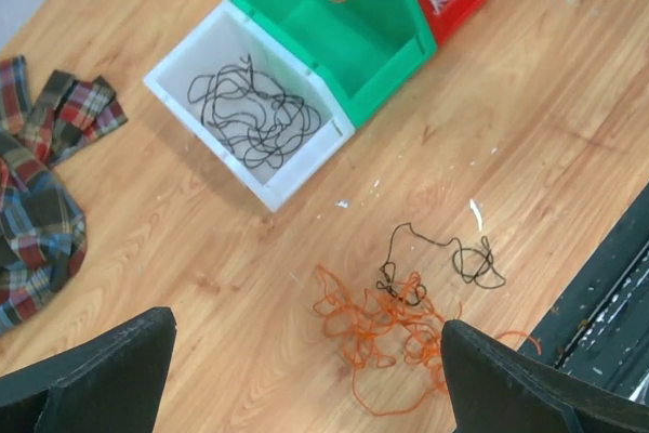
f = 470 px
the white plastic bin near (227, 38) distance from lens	486 millimeters
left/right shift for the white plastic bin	left 91 millimeters
